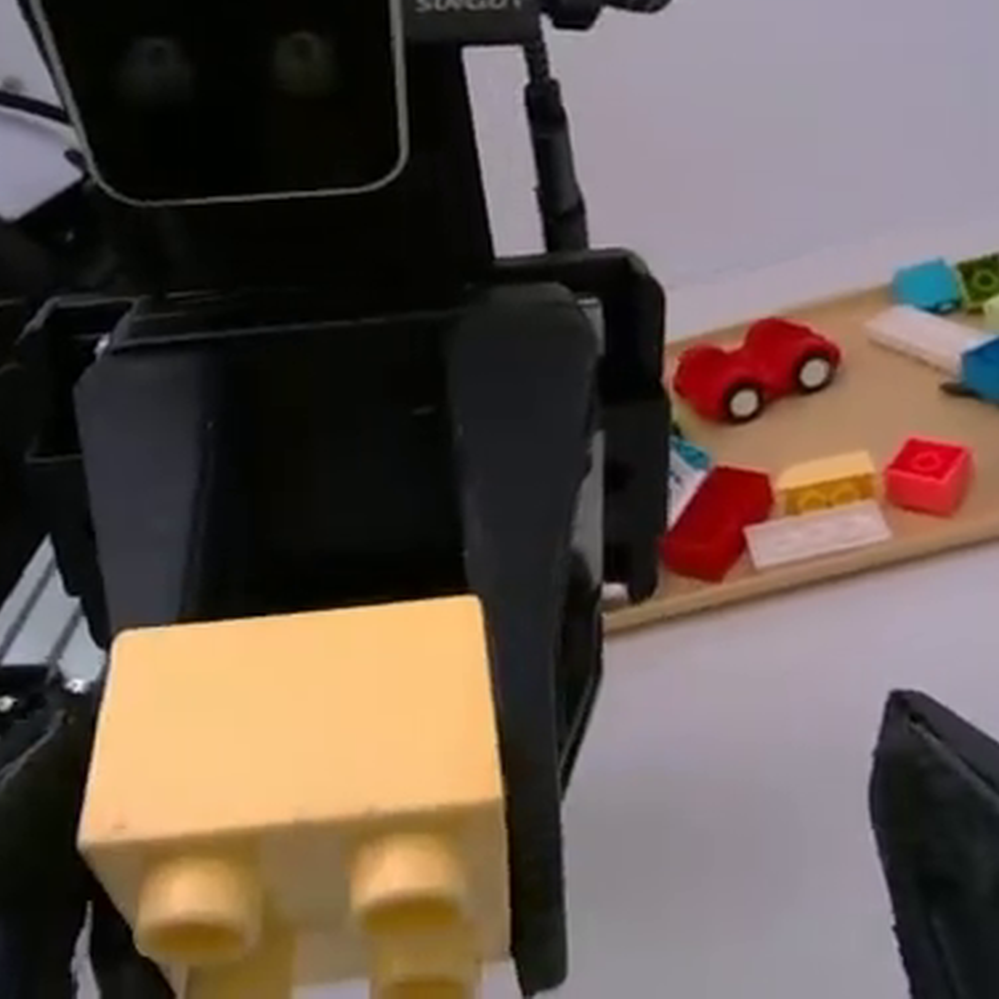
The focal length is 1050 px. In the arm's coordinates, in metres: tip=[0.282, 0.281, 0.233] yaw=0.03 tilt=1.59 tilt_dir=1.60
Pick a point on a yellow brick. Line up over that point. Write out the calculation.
Yellow brick: at (296, 721)
Spot straight below the gripper: (489, 755)
Error right in the image ≈ -0.012 m
Error up in the image ≈ -0.008 m (measured parallel to the ground, though from here the point appears above the landing spot)
Image right, in the arm's axes = (cos(yaw), sin(yaw)) = (cos(0.03), sin(0.03)) = (1.000, 0.030)
Image up, in the arm's axes = (-sin(yaw), cos(yaw)) = (-0.030, 1.000)
Move = error right × image right + error up × image up = -0.012 × (1.000, 0.030) + (-0.008) × (-0.030, 1.000) = (-0.012, -0.008) m
Goal = tip + move = (0.282, 0.281) + (-0.012, -0.008) = (0.270, 0.273) m
Distance to move = √((-0.012)² + (-0.008)²) = 0.014 m
Lined up before the move (within 0.02 m)? 0.014 < 0.02, so yes
